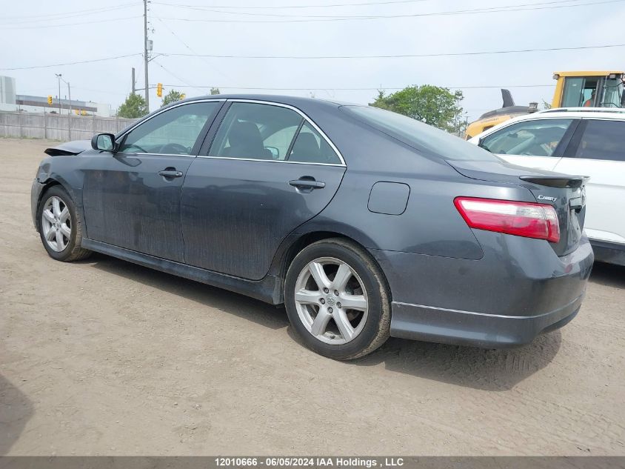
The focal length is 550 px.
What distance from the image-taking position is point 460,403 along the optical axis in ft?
9.83

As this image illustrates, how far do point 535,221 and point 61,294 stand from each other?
349 centimetres

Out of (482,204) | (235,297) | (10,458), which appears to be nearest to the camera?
(10,458)

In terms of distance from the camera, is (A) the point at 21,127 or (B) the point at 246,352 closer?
(B) the point at 246,352

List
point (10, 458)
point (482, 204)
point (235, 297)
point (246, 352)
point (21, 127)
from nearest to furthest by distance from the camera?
point (10, 458)
point (482, 204)
point (246, 352)
point (235, 297)
point (21, 127)

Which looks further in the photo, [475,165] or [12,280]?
[12,280]

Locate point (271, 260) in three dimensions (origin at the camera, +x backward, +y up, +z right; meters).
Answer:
(-3.62, -0.17, -0.27)

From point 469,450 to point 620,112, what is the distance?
15.3 ft

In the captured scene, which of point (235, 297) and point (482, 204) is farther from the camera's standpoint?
point (235, 297)

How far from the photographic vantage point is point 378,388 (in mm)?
3095

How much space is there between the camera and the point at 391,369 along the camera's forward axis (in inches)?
133

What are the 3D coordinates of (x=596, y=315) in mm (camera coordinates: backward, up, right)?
(-4662, -684, 2407)

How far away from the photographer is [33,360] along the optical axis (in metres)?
3.17

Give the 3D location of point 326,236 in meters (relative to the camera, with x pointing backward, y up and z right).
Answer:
(-3.42, -0.01, 0.09)

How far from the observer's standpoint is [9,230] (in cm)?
655

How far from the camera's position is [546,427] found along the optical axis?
2.77 metres

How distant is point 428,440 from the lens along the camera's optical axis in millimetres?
2599

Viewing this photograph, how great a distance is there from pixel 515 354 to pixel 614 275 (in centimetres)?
319

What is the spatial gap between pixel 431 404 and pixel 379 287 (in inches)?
27.1

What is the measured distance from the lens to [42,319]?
3.77 metres

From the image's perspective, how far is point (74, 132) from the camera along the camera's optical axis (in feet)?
131

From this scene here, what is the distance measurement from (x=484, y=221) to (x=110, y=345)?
235 centimetres

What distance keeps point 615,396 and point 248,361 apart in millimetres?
2151
